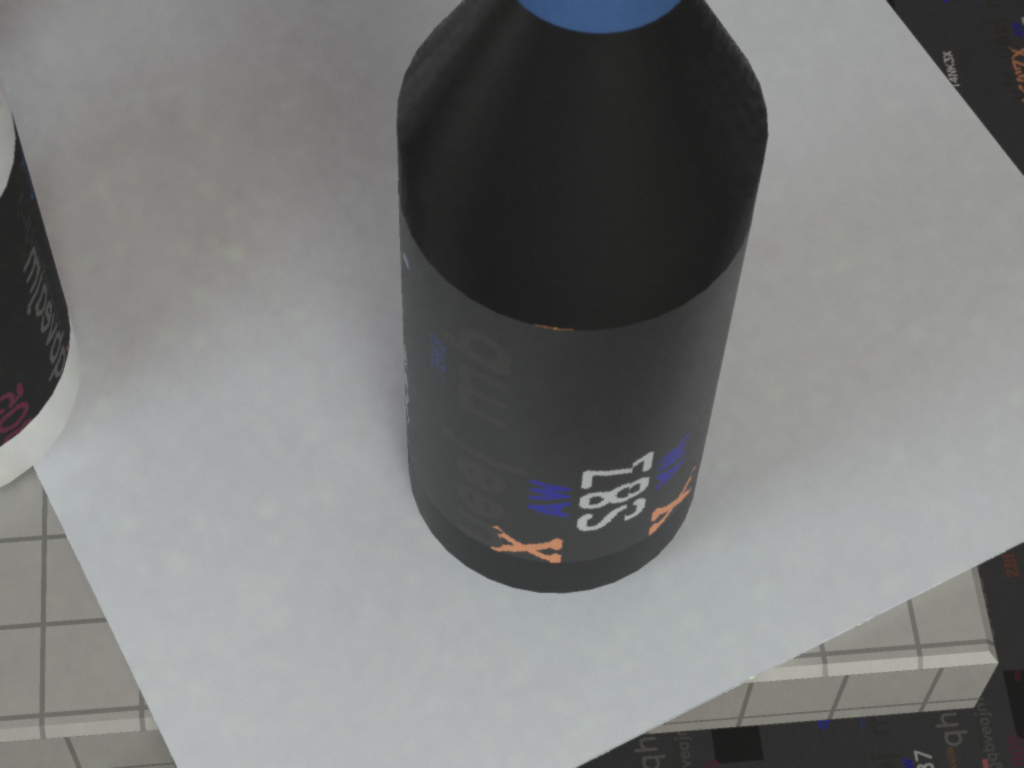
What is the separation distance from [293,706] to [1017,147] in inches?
41.68

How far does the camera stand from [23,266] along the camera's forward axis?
42.1 centimetres

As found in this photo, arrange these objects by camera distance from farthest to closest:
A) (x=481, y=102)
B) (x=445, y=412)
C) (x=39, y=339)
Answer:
(x=39, y=339) > (x=445, y=412) > (x=481, y=102)

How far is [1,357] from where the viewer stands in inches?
16.90

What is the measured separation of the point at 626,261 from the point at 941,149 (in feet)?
0.617

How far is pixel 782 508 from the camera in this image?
0.465 metres

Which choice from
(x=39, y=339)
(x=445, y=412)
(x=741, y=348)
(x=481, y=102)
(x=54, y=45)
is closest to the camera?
(x=481, y=102)

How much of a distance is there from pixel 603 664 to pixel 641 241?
0.127 metres

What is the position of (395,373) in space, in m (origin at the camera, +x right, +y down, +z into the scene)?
(-0.025, -0.002, 0.480)

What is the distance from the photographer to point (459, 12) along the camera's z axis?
1.157 feet

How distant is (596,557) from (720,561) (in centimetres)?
3.2

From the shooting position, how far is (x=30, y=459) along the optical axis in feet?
1.521

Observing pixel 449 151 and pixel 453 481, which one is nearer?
pixel 449 151

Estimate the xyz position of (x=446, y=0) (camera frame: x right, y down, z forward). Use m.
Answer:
(-0.016, -0.093, 0.533)

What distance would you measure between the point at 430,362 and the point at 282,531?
3.07 inches

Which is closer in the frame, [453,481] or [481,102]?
[481,102]

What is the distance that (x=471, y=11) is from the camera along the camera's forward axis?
0.345 metres

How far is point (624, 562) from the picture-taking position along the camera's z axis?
1.474 feet

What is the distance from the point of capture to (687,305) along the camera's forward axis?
36.8cm

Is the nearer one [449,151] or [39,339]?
[449,151]

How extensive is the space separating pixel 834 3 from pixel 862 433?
0.120m

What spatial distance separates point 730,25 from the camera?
0.531 metres

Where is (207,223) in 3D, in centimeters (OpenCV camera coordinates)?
(-6.9, -3.6, 49.8)
